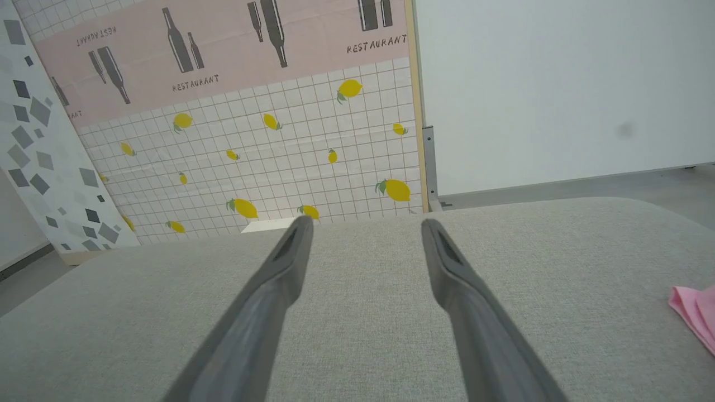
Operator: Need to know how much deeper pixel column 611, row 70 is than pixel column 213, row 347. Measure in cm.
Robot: by 80 cm
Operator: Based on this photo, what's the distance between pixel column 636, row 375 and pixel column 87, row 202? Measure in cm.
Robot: I'd say 161 cm.
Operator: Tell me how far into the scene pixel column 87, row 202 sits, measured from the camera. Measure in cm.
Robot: Its depth is about 111 cm.
